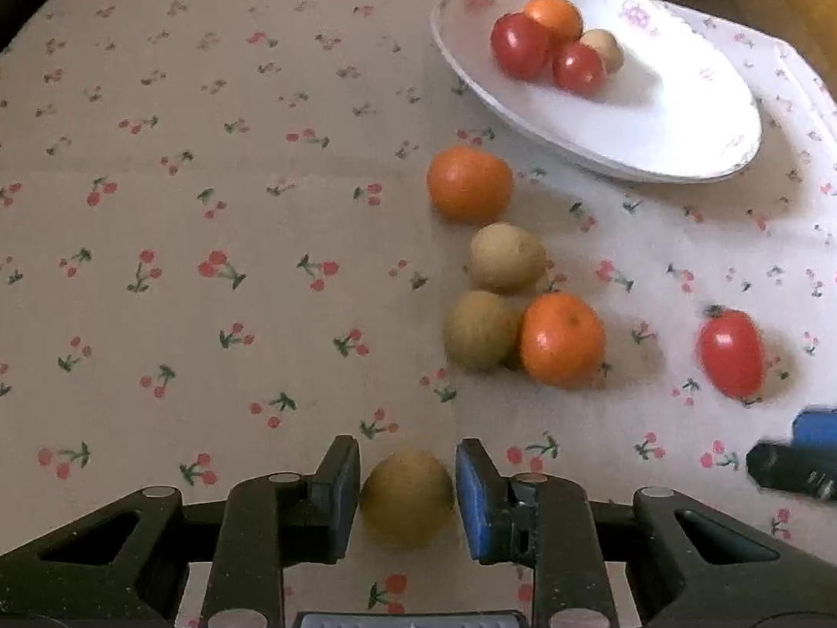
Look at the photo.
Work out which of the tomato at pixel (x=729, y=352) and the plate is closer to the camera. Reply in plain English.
The tomato, it seems.
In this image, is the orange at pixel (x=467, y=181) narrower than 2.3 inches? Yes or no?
Yes
